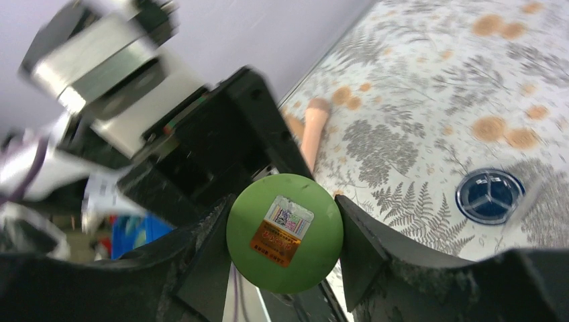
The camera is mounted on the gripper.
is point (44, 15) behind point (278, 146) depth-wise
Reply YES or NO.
YES

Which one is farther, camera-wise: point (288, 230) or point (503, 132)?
Point (503, 132)

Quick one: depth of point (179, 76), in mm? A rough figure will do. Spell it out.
One hundred sixty-three millimetres

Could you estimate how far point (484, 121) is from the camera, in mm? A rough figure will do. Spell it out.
Four hundred ten millimetres

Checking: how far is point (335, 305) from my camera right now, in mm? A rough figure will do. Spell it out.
Four hundred sixty millimetres

